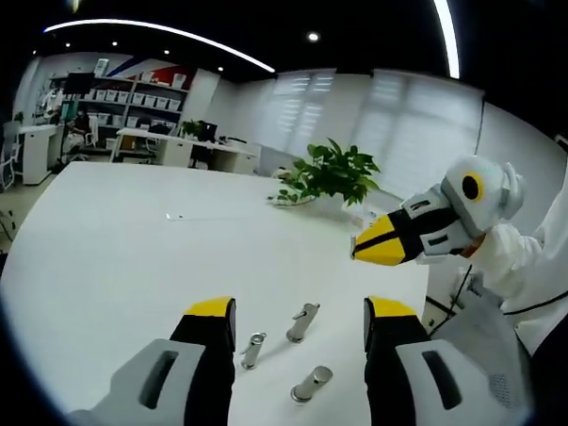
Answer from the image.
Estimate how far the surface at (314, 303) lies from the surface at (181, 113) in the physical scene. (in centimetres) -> 573 centimetres.
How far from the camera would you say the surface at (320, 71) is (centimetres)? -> 308 centimetres.
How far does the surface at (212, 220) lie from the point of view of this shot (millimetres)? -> 529 millimetres.
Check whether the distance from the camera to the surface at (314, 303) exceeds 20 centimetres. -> Yes.
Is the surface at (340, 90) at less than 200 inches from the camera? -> Yes.
